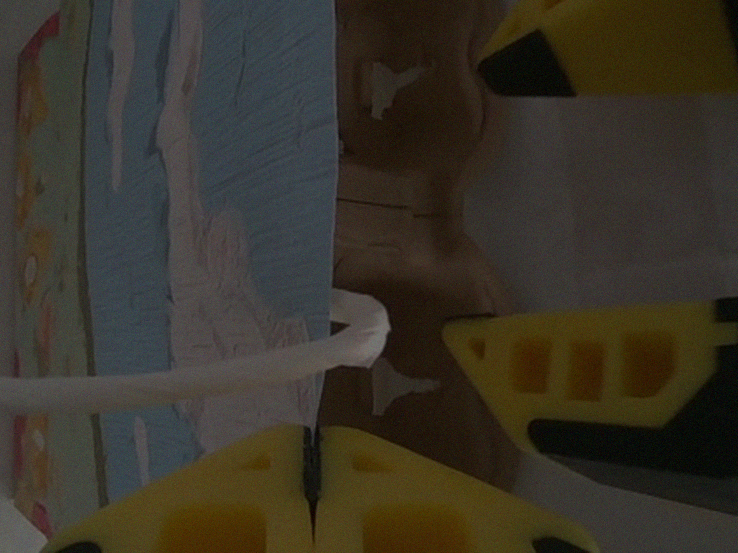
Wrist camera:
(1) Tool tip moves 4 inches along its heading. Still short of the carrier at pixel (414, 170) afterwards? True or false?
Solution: true
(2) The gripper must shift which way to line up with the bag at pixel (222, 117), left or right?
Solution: left
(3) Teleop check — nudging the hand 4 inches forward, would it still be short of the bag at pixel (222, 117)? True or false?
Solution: false
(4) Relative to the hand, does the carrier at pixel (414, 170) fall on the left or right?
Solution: right
